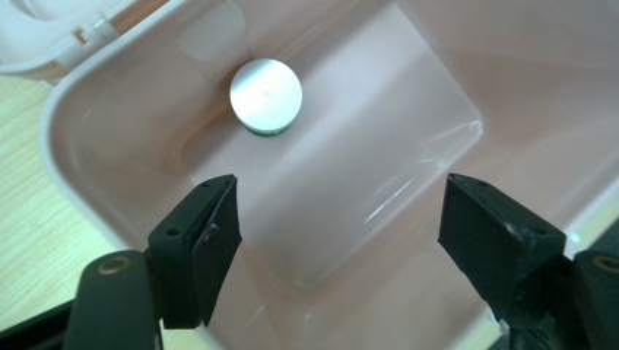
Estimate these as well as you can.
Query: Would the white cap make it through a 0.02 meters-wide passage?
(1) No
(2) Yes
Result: (1) No
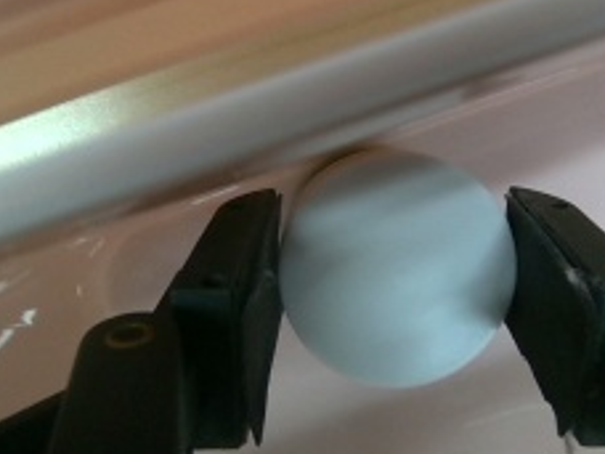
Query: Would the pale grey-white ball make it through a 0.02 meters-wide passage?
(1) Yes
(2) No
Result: (2) No
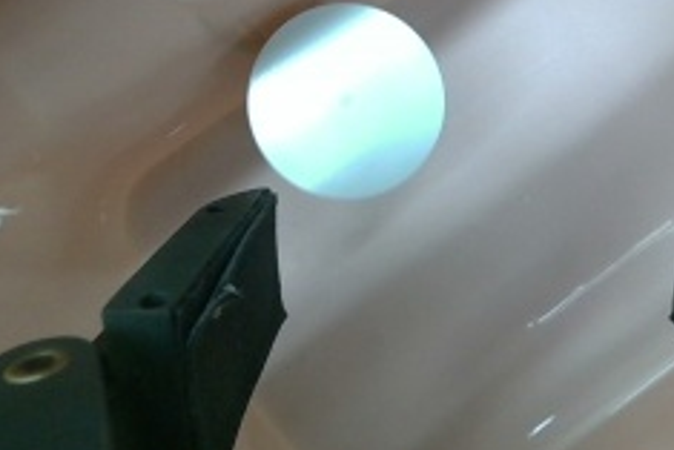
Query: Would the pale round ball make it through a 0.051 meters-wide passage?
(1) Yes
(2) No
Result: (1) Yes
